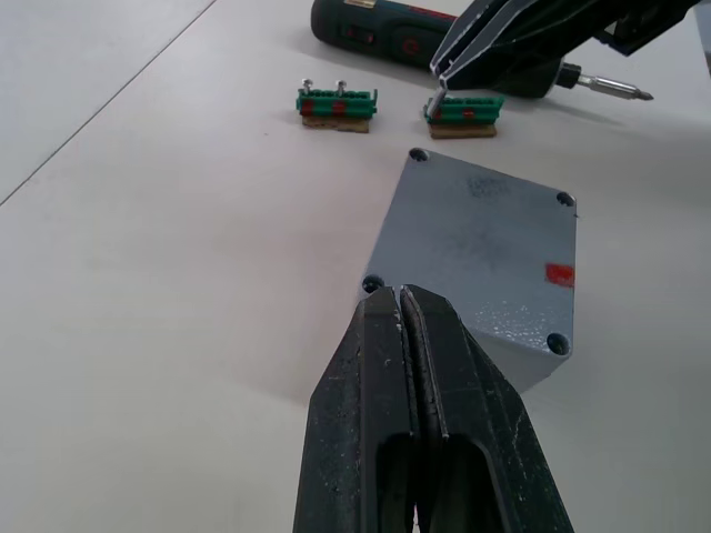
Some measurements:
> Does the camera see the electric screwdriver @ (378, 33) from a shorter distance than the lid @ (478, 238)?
No
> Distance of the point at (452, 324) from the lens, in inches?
About 2.9in.
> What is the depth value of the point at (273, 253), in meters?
0.208m or so.
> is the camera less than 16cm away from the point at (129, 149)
No
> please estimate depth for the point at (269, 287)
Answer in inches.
I'd estimate 7.8in.
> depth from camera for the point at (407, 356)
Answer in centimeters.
Somewhere near 7.0cm.
